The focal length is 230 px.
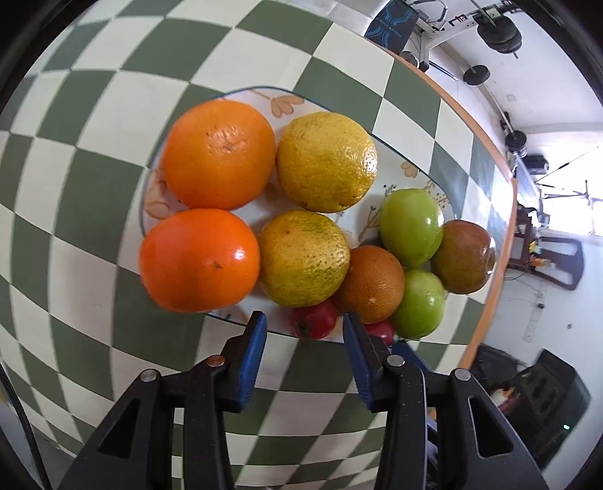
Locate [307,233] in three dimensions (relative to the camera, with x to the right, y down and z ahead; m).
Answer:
(0.002, -0.011, 0.117)

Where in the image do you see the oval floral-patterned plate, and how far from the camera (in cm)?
[280, 103], 13.2 cm

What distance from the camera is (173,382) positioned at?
6.6cm

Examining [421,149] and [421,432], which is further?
[421,149]

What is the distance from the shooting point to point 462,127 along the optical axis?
22.2 centimetres

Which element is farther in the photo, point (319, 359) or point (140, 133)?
point (319, 359)

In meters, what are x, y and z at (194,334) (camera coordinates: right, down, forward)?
(-0.085, 0.062, 0.159)

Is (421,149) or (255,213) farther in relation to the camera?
(421,149)

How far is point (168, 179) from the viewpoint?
9.7 centimetres

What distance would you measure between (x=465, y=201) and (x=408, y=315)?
19.0cm

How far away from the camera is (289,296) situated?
118 millimetres

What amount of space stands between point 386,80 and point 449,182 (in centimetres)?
13.7

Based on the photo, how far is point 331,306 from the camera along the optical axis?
14.5 cm

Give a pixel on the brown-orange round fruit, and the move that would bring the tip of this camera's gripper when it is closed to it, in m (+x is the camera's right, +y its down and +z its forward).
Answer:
[371, 284], offset (0.042, -0.018, 0.005)

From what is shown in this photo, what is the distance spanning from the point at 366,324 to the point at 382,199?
0.10 m

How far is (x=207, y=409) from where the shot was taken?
0.172 feet

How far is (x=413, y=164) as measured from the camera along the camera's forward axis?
169 millimetres

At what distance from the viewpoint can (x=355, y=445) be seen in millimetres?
252

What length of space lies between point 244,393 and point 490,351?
214.0 cm

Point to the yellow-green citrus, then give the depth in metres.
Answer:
[303, 258], 0.113 metres
